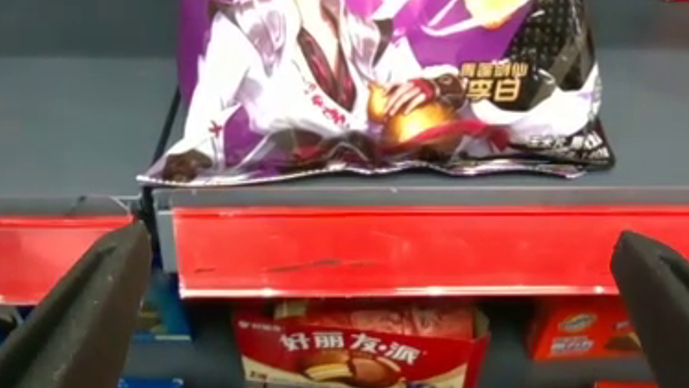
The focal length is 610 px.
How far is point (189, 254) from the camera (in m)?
0.25
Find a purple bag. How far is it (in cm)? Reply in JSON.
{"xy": [388, 54], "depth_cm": 21.0}
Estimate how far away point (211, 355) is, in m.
0.65
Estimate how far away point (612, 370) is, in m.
0.63
